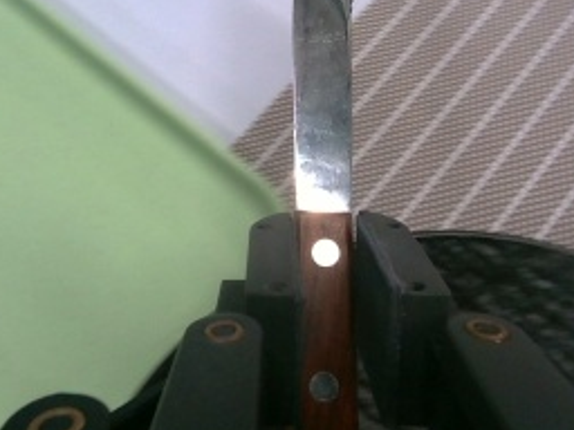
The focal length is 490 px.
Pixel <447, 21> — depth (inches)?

7.4 in

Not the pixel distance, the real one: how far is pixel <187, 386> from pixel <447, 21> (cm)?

17.7 cm

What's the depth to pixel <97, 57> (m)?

0.184 m

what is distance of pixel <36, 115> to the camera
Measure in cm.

18.4 cm

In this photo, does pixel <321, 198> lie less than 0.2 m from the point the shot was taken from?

yes

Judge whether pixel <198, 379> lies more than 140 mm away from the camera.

no

